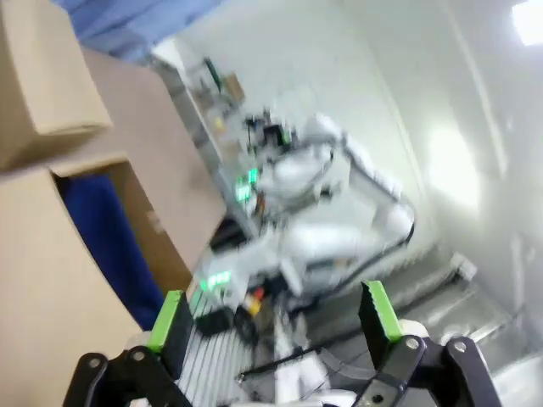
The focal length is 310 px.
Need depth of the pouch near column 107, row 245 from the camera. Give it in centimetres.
33.1 cm
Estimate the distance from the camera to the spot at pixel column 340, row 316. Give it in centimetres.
331.5 cm
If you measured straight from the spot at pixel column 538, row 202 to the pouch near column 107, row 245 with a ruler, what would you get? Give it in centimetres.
230.5 cm
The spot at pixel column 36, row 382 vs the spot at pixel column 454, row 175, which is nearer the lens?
the spot at pixel column 36, row 382
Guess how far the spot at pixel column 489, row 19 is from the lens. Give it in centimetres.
121.4 cm
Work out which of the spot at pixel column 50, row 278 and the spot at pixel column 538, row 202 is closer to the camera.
the spot at pixel column 50, row 278
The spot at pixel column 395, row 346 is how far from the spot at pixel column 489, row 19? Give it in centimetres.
201.6 cm
